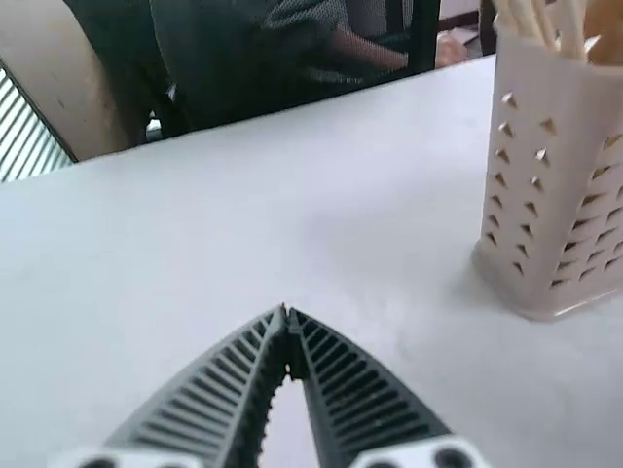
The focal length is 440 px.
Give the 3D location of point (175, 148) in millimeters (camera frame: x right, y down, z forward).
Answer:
(-124, -78, 437)

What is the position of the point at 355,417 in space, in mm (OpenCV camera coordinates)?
(11, 37, 87)

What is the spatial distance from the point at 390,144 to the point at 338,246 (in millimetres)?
116

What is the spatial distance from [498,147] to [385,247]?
0.104 m

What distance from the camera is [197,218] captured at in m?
0.362

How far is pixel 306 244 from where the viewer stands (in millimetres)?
320

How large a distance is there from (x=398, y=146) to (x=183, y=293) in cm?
21.0

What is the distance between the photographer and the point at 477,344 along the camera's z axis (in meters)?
0.248

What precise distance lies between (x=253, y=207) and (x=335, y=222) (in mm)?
71

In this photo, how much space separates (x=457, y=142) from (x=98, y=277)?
302 mm

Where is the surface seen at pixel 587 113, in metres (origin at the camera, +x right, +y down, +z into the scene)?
(0.107, -0.043, 0.166)

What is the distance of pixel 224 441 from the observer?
0.080 meters

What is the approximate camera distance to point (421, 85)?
0.427 meters

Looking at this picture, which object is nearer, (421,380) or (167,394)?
(167,394)

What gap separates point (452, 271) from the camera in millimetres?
281

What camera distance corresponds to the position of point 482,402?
0.749 ft

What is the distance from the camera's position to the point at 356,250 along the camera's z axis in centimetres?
30.7

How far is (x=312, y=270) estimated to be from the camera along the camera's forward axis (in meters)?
0.303

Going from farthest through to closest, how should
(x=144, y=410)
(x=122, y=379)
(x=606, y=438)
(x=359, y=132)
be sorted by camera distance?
(x=359, y=132), (x=122, y=379), (x=606, y=438), (x=144, y=410)

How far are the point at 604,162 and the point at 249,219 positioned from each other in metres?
0.236

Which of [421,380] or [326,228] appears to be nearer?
[421,380]

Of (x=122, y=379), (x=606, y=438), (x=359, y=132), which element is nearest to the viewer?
(x=606, y=438)

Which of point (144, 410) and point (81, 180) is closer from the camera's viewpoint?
point (144, 410)
